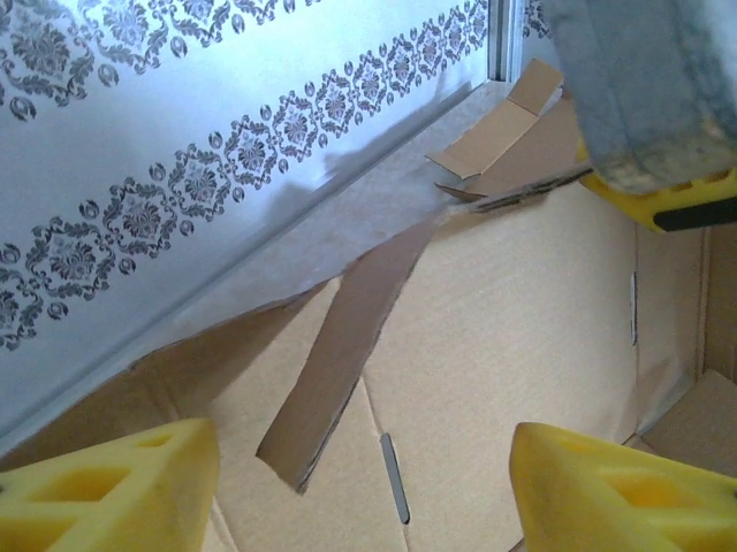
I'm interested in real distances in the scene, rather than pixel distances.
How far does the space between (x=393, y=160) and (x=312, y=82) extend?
0.404ft

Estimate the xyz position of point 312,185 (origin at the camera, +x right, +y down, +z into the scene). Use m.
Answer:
(-0.053, -0.103, 0.497)

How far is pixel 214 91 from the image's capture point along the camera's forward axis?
1.243 feet

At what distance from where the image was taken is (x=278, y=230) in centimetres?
47.1

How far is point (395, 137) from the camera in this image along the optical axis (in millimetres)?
576

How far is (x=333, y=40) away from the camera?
454 millimetres

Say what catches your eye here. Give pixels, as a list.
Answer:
- slotted cardboard panel [507,322]

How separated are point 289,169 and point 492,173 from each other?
8.17 inches

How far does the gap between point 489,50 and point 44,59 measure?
1.931 ft

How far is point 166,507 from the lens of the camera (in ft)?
0.244

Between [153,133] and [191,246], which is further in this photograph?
[191,246]

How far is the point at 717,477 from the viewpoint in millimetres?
68

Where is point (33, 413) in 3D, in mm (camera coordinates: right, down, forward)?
(-248, 101, 340)

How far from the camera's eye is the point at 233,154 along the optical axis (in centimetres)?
41.2

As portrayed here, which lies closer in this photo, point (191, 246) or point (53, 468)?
point (53, 468)

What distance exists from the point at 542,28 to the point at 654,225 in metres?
0.636

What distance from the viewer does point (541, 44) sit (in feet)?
2.129

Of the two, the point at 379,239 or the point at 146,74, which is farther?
the point at 379,239
